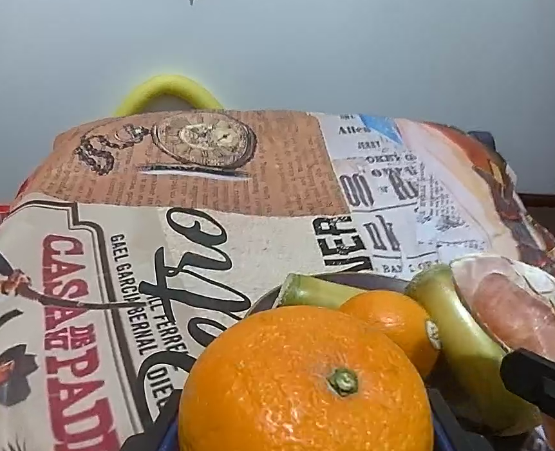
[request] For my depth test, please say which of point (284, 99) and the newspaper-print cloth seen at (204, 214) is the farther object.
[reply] Point (284, 99) is further away.
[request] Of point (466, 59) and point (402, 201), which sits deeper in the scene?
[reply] Point (466, 59) is more distant.
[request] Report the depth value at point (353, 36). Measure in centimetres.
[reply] It's 116.8 cm away.
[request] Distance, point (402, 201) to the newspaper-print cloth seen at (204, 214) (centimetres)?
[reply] It's about 21.0 cm.
